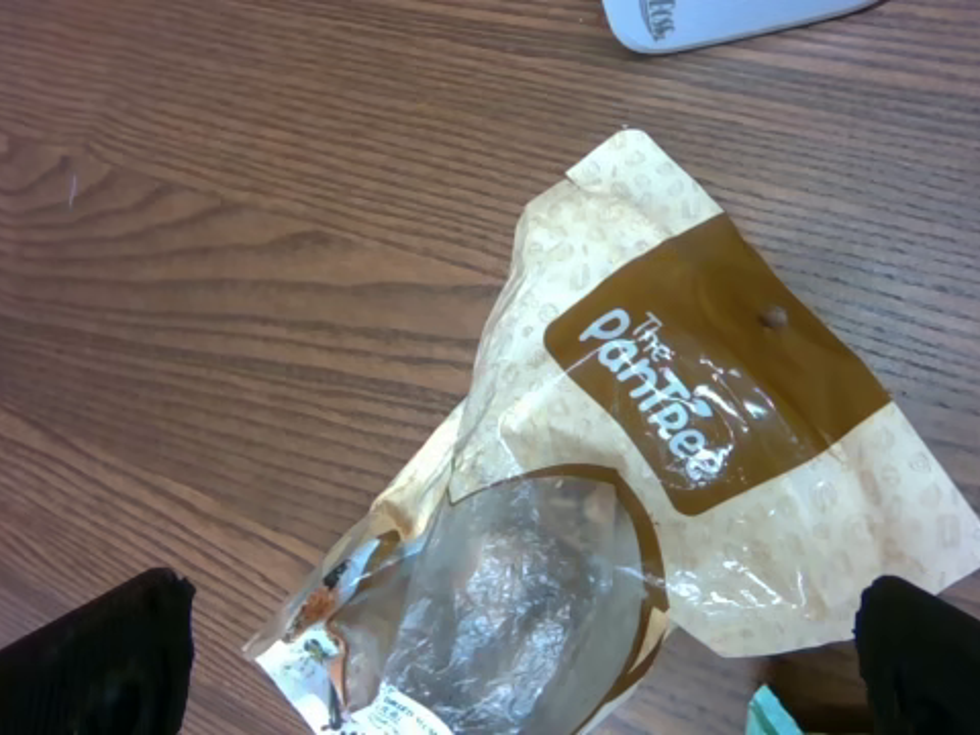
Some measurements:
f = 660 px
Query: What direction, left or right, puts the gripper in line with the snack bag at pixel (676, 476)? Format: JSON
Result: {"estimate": "right"}
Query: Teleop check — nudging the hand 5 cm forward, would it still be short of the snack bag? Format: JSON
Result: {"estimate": true}
